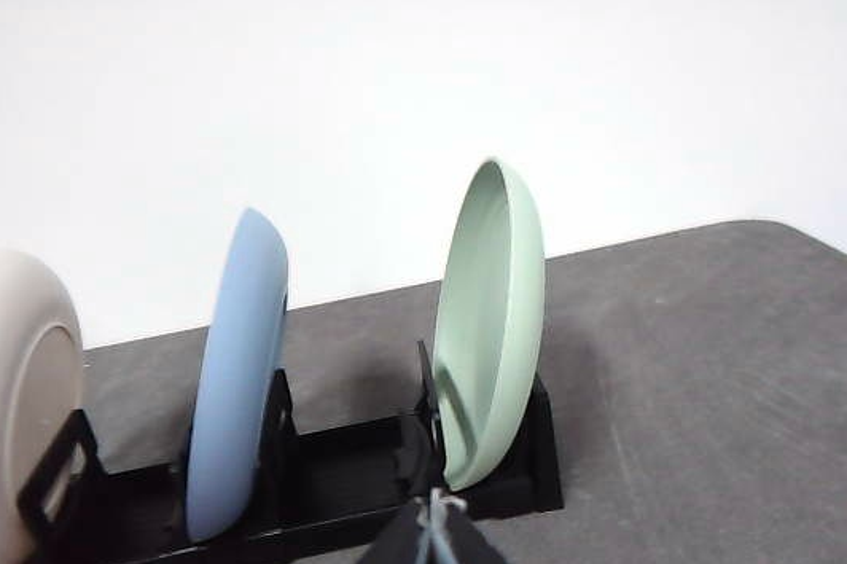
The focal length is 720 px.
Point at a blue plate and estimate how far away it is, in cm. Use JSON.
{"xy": [244, 335], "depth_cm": 34.6}
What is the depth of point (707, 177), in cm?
78.0
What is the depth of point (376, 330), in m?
0.706
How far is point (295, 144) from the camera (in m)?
0.713
